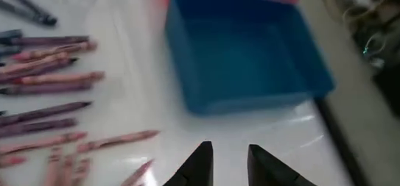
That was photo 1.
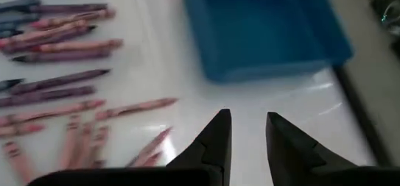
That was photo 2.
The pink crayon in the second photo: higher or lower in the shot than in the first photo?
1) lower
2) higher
2) higher
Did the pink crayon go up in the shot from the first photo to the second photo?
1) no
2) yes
2) yes
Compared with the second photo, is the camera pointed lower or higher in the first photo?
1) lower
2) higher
2) higher
